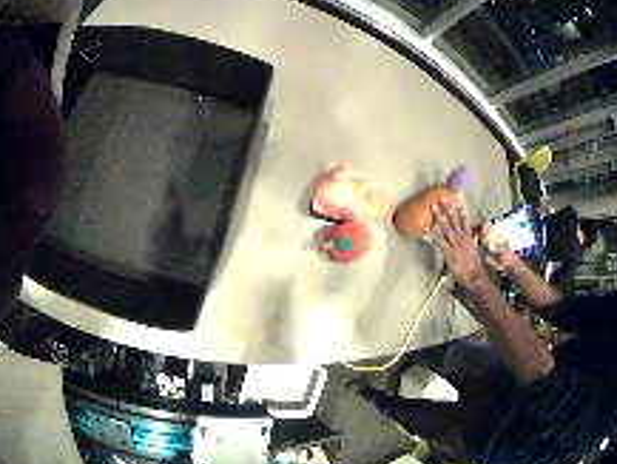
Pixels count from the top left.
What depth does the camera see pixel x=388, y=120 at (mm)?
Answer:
517 millimetres
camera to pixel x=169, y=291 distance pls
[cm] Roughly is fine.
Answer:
29 centimetres
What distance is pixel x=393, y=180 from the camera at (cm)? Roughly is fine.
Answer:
51 centimetres
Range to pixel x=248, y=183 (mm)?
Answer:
372 millimetres
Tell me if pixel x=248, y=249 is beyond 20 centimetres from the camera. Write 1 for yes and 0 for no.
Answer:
1
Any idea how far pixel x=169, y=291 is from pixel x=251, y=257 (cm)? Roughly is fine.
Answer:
15 centimetres
